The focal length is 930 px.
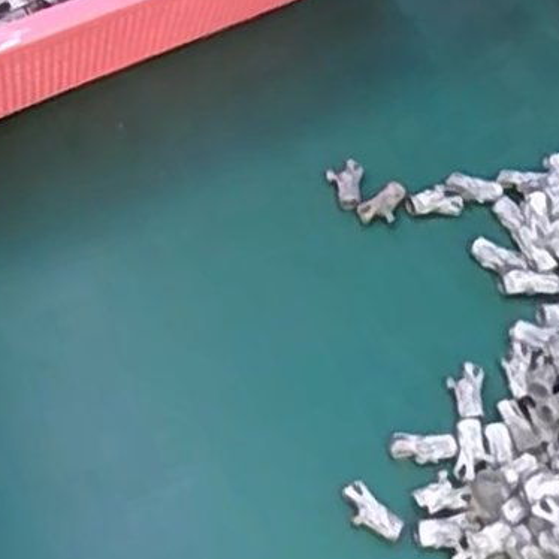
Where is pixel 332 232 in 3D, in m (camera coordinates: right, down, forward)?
(0.022, -0.020, 0.398)

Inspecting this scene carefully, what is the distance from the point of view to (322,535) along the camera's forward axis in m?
0.34

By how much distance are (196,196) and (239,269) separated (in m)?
0.04

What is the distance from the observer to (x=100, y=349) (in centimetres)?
36.0

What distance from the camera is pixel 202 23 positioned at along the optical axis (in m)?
0.41

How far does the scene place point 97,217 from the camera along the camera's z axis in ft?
1.26

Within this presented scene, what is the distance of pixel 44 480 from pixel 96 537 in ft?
0.09

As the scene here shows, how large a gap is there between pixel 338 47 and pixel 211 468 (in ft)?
0.68

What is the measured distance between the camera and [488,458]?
1.157 ft

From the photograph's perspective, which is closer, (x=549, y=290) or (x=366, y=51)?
(x=549, y=290)

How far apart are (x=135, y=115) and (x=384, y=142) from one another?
11.1cm

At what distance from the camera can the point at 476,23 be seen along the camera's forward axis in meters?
0.46

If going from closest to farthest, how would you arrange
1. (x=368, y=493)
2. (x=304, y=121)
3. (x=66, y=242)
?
(x=368, y=493) < (x=66, y=242) < (x=304, y=121)

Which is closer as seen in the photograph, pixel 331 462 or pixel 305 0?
pixel 331 462

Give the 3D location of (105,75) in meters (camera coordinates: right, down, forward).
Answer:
(-0.079, -0.092, 0.411)

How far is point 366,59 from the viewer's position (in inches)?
17.13

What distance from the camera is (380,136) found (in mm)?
416

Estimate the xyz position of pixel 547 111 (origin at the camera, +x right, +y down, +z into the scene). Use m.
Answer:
(0.126, -0.079, 0.444)

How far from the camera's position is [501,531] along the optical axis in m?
0.33

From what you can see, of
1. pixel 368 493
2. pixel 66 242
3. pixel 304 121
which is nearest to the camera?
pixel 368 493

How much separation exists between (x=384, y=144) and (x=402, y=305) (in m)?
0.07

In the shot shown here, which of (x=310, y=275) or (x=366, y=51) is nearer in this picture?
(x=310, y=275)

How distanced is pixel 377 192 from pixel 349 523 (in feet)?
0.45
